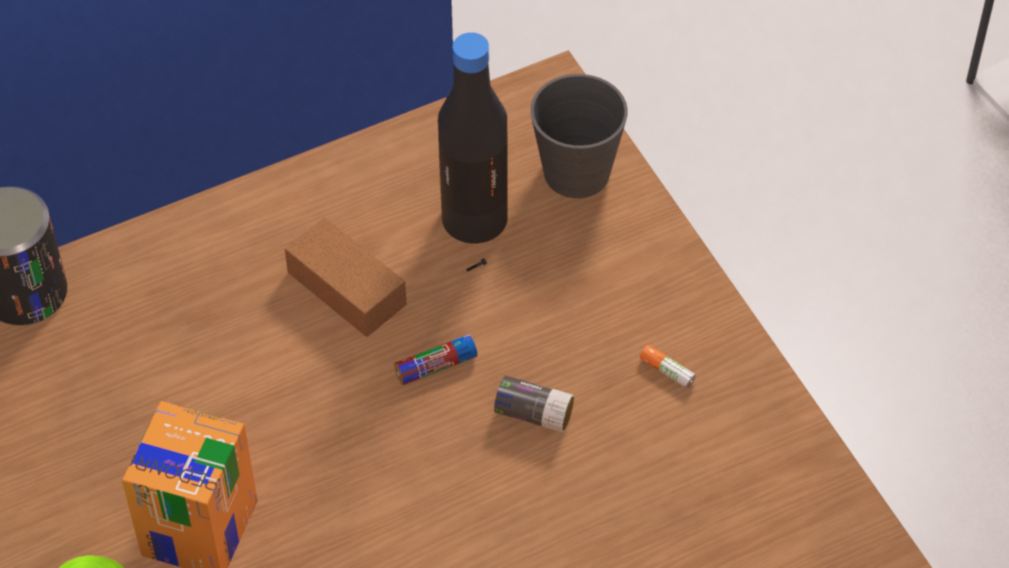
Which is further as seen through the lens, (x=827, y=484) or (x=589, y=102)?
(x=589, y=102)

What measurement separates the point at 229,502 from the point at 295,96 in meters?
0.789

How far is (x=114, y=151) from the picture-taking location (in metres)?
2.476

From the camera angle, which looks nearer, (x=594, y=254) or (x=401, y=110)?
(x=594, y=254)

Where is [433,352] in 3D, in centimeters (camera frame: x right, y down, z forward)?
(-6.1, 5.9, 199.8)

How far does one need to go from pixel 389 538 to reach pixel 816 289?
1093mm

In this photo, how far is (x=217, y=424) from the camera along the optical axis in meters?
1.839

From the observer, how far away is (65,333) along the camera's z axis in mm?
2037

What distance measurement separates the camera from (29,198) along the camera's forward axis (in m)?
1.985

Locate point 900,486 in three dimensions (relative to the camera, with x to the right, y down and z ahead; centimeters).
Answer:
(46.0, 23.5, 271.0)

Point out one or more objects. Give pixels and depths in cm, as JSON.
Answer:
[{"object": "bottle", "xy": [473, 148], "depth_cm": 198.4}, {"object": "box", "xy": [346, 277], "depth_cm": 202.6}]

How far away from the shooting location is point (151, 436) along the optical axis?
1.833 meters

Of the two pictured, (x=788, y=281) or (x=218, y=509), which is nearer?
(x=218, y=509)

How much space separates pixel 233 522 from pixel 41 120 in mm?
672

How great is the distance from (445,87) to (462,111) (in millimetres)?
700

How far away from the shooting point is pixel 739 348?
202.5 centimetres

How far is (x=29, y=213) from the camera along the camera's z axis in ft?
6.483

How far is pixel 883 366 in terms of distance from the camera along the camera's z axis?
2809 mm
